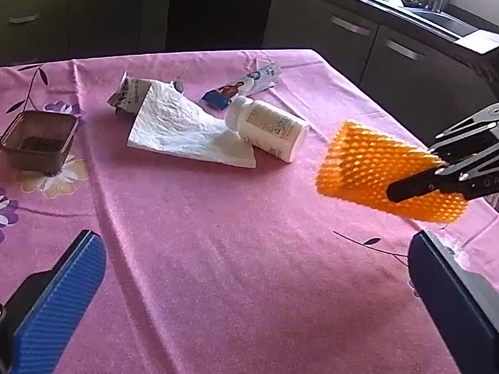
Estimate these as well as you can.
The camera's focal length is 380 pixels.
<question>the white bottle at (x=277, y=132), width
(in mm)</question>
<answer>46 millimetres</answer>
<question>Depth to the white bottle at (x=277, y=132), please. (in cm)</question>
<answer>37.5 centimetres</answer>
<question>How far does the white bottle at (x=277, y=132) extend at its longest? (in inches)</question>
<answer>3.4 inches</answer>
